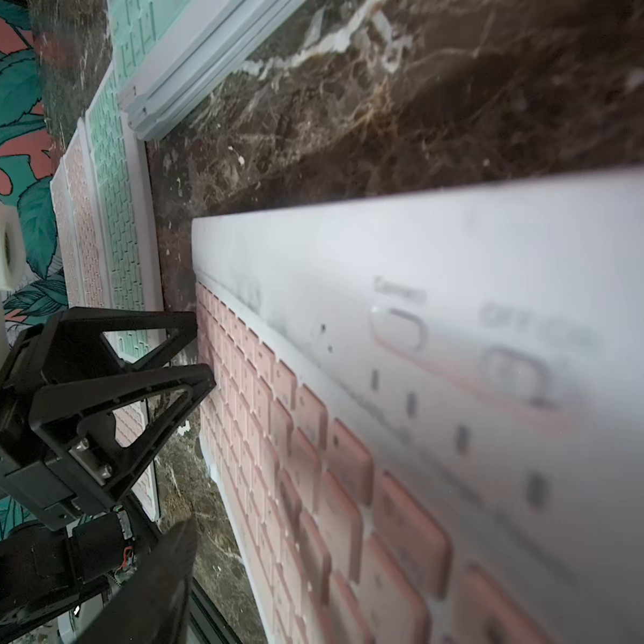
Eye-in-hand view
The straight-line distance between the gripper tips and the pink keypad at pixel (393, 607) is 0.03 meters.
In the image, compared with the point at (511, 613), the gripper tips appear higher.
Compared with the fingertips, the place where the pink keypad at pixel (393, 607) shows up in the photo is lower.
